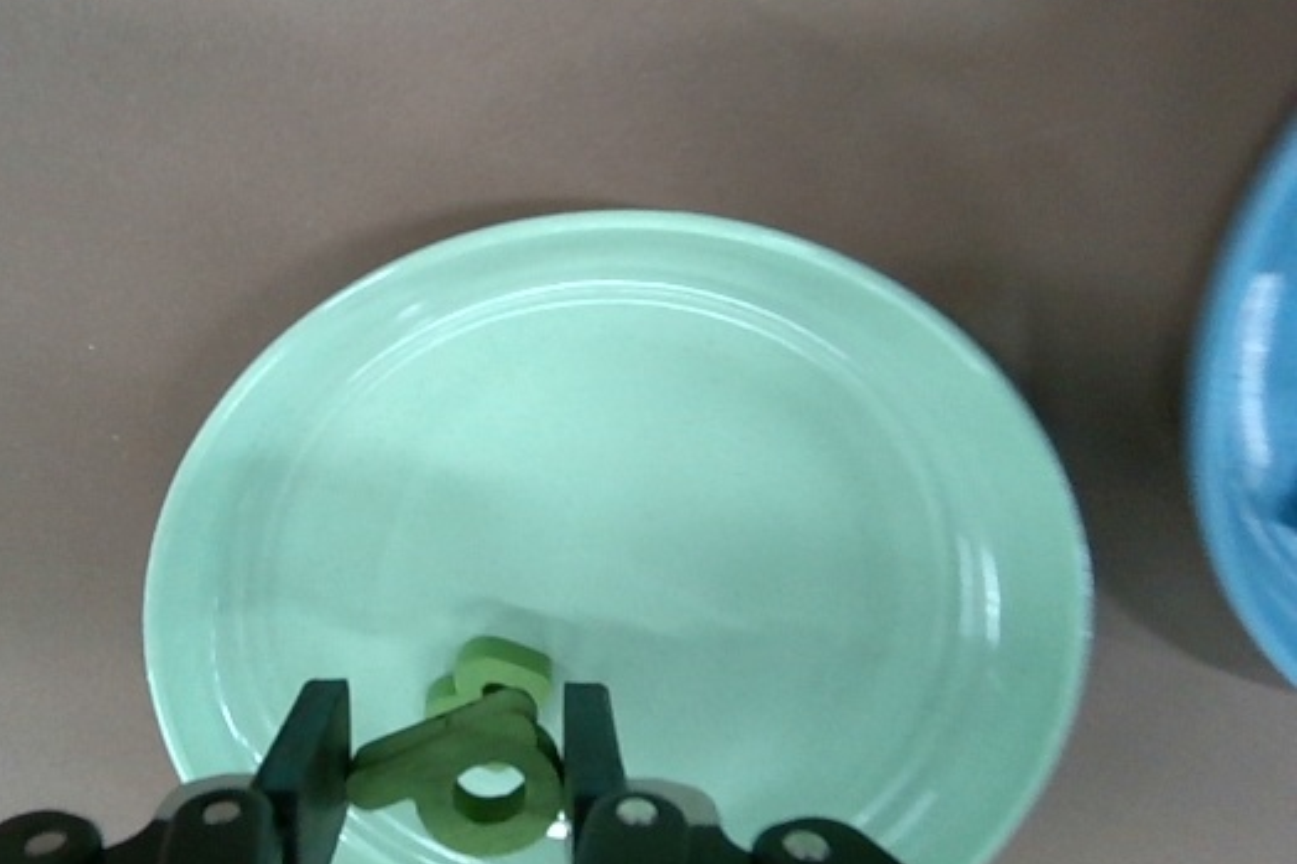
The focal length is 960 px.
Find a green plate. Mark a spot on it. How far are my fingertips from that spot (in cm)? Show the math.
Where the fingertips would meet: pixel (452, 771), depth ≈ 16.4 cm
Green plate: pixel (679, 454), depth ≈ 21.0 cm
Ahead = object depth − fingertip depth = 21.0 − 16.4 = 4.6 cm
Right of the fingertips ≈ 4.7 cm
Down from the fingertips ≈ -5.2 cm
Total distance = √(ahead² + right² + down²) = √(4.6² + 4.7² + (-5.2)²) = 8.4 cm
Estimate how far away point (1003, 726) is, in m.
0.211
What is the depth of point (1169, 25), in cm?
18.3
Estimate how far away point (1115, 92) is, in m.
0.187
